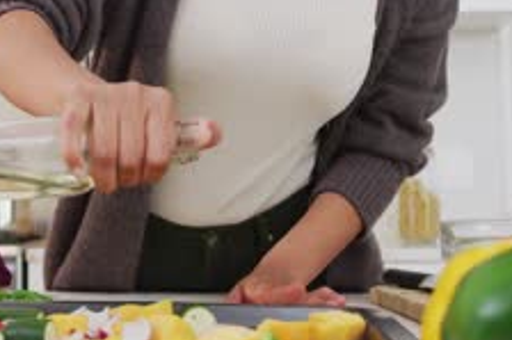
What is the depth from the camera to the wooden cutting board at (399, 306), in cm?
90.0
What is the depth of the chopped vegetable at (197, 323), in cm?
67.6
